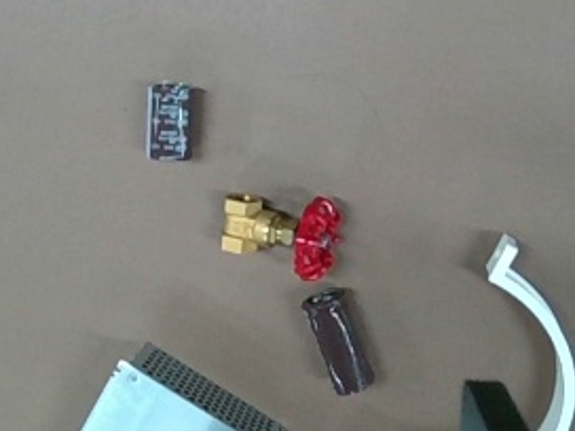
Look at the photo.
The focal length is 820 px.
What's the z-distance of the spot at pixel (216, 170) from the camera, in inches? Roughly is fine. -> ~21 inches.
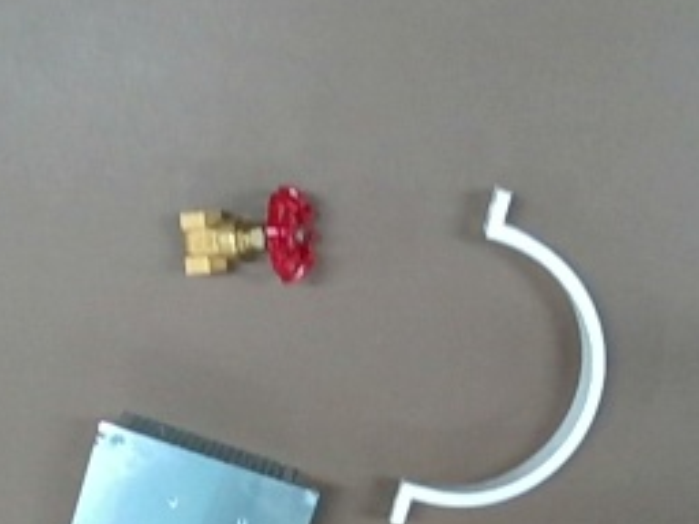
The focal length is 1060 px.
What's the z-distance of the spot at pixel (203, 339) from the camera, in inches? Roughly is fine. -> ~24 inches.
